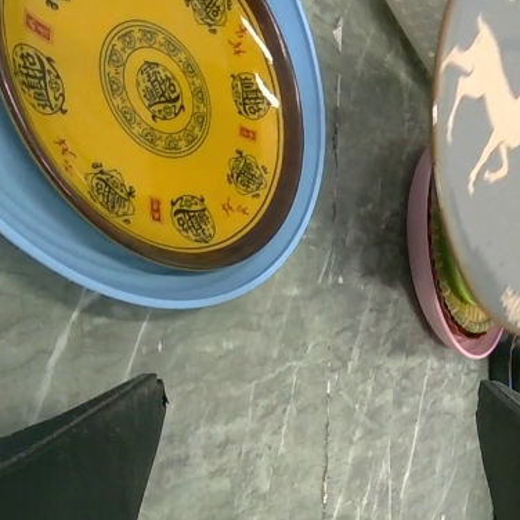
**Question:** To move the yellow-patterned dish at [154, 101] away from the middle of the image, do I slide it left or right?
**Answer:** left

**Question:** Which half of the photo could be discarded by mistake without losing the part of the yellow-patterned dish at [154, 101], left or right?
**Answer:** right

